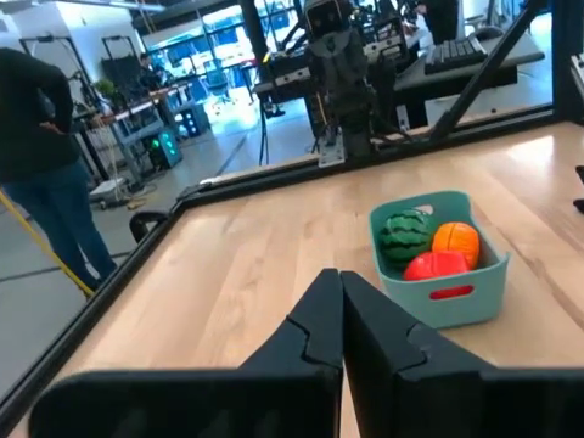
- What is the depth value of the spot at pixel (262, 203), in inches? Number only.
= 28.1
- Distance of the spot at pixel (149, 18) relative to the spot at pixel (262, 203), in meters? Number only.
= 4.796
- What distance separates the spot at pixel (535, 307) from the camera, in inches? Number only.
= 12.3
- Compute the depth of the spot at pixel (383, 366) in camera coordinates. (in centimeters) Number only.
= 6.6
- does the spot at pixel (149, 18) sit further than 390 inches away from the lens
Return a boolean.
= false
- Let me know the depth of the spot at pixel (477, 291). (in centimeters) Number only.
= 29.0
